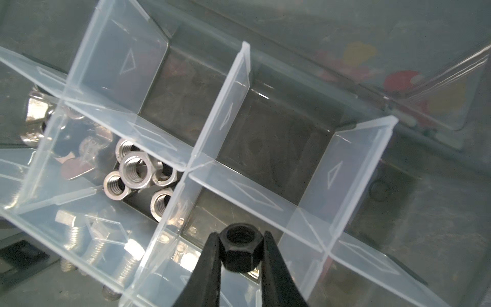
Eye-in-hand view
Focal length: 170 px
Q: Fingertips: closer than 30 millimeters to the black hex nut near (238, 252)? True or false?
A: true
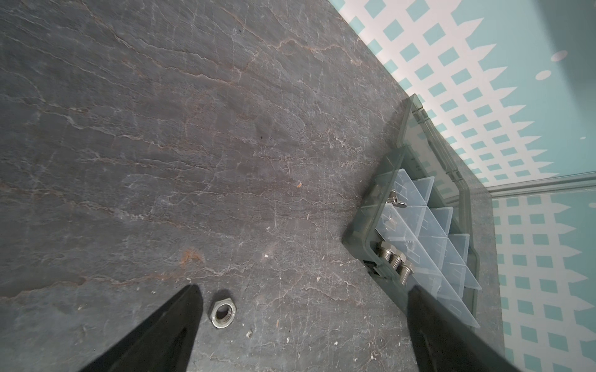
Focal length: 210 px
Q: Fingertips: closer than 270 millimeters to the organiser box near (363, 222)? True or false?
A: true
